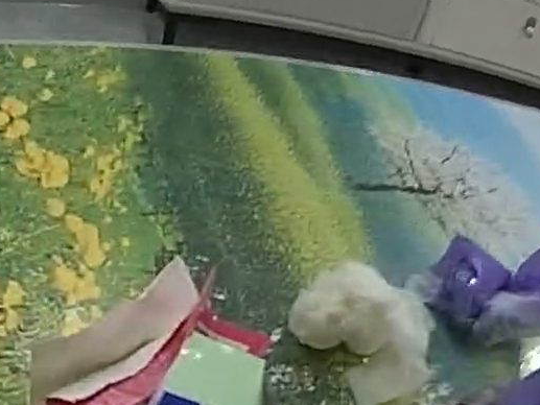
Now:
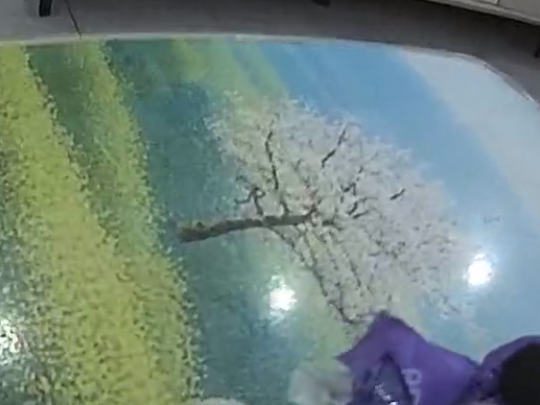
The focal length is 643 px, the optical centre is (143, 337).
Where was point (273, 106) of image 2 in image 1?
[407, 122]
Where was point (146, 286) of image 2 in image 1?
[338, 208]
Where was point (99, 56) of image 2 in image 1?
[287, 71]
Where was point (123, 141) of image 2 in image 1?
[312, 126]
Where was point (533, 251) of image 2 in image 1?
out of view
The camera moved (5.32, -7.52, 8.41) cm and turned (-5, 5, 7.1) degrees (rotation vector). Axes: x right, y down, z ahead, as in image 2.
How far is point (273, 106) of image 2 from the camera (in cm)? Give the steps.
Match in image 1: (407, 122)
Lens distortion: too large to triangulate
Depth by eye ≈ 25.8 cm
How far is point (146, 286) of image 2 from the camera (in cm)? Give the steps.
Match in image 1: (338, 208)
Lens distortion: too large to triangulate
Depth by eye ≈ 19.1 cm
